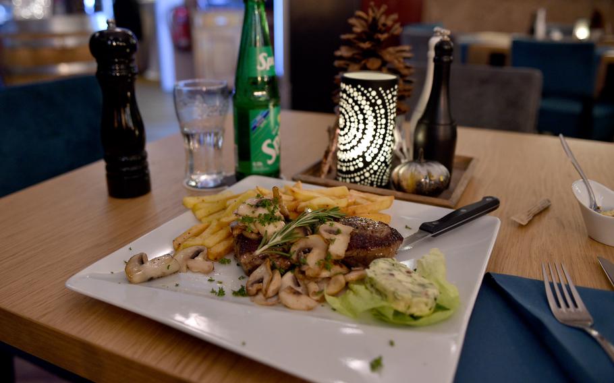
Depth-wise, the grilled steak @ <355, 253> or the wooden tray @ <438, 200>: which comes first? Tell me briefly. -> The grilled steak is closer to the camera.
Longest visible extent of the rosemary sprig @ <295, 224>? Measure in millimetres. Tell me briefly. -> That's around 91 mm.
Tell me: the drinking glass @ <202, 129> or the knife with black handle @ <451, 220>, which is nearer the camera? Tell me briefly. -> Looks like the knife with black handle.
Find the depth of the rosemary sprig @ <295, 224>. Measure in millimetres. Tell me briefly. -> I'd estimate 689 mm.
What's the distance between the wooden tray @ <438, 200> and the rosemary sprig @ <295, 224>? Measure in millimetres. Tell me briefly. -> About 219 mm, straight-line.
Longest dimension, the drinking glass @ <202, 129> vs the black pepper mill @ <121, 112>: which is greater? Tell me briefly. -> The black pepper mill, I'd say.
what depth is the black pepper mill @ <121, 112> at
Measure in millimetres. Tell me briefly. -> About 835 mm from the camera.
